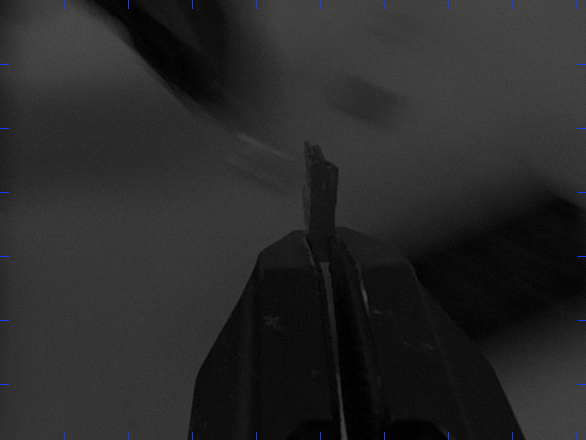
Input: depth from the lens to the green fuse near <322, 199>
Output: ~3.8 inches.
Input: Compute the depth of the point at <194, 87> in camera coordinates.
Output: ~5.1 inches.
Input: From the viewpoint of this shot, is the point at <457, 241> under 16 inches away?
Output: Yes.
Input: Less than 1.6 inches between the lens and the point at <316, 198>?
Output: No.
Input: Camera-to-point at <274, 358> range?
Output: ~2.5 inches.
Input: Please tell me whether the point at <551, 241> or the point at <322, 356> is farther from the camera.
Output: The point at <551, 241>.
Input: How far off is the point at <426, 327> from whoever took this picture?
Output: ~2.7 inches.
